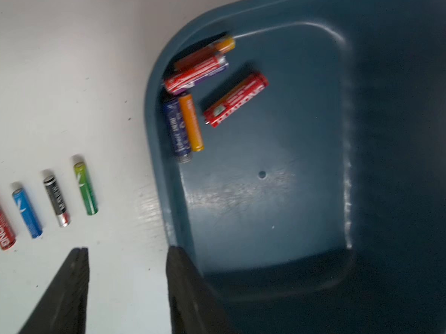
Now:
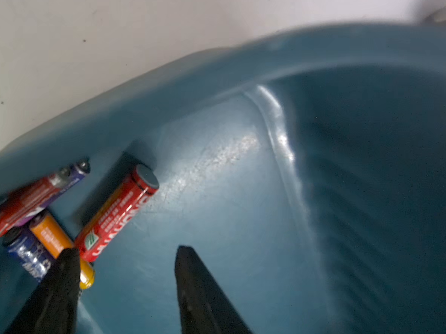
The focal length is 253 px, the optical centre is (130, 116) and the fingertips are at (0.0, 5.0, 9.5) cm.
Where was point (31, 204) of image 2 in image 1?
[199, 72]
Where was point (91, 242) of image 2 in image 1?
[218, 111]
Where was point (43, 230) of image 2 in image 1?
[187, 100]
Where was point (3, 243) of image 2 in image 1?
[161, 101]
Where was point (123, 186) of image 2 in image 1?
[248, 79]
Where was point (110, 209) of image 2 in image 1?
[237, 91]
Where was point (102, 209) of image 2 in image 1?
[230, 92]
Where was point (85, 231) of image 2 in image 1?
[214, 106]
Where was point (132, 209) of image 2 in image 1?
[251, 93]
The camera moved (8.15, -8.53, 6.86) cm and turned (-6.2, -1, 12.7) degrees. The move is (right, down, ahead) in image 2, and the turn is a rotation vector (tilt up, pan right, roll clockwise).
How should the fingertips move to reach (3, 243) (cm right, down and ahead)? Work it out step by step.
Match in image 1: (161, 101)
Lens distortion: small
With the camera's turn undone = (161, 101) rotated by (6.2, 1, -12.7) degrees = (159, 66)
Shift in y = 66 - 243 = -177 px
Pixels from centre = 66 - 116 = -50 px
Depth = (focal length * move down - pixels from centre * move ahead) / shift = (253 * (-8.53) - (-50) * 6.86) / (-177) = (-2158.09 - (-343)) / (-177) = -1815.09 / (-177) = 10.3 cm
Right of the camera ~ -5.2 cm
Down from the camera ~ 4.8 cm
Offset = (right, down, depth) - fingertips = (-5.2, 4.8, 10.3) - (0.0, 5.0, 9.5) = (-5.2, -0.2, 0.8) cm
If I closed now, would that point be between the fingertips? no
